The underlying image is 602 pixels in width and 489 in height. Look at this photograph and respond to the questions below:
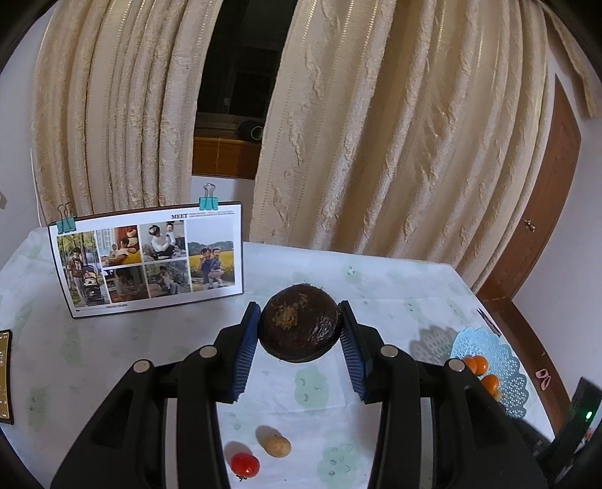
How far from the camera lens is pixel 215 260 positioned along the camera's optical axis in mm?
315

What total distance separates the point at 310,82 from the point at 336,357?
592mm

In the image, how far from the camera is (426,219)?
789 mm

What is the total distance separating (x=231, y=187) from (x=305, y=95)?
0.344 meters

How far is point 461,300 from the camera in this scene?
463 mm

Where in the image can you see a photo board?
[151, 260]

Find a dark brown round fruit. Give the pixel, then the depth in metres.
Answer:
(300, 326), 0.100 metres

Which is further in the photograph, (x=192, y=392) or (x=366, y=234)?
(x=366, y=234)

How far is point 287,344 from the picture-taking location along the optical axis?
98 mm

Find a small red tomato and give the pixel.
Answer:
(245, 463)

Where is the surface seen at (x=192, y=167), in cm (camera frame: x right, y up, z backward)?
(-30.6, 23.2, -59.1)

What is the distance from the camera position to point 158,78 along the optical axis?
0.338 meters

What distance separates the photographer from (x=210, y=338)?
275mm

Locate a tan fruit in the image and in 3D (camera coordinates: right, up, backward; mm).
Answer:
[277, 446], at (-21, -193, -163)

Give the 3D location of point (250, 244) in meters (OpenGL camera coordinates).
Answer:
(-0.088, 0.008, -0.426)

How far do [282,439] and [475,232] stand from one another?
3.222 ft

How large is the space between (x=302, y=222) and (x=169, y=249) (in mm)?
433

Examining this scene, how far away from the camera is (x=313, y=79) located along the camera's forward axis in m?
0.463

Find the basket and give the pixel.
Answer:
(500, 357)

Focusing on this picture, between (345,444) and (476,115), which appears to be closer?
(345,444)

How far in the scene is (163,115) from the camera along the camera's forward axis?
39.7 cm
